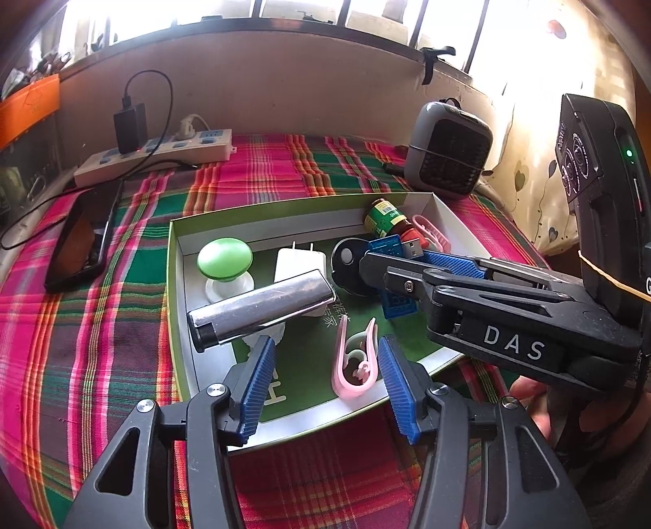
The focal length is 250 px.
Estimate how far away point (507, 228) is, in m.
0.326
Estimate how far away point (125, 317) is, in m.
0.128
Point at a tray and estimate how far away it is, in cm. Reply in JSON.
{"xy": [301, 405], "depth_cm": 11.9}
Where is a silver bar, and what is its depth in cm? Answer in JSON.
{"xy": [222, 322], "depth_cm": 11.2}
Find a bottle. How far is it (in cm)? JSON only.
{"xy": [383, 221], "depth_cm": 19.8}
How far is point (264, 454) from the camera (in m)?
0.100
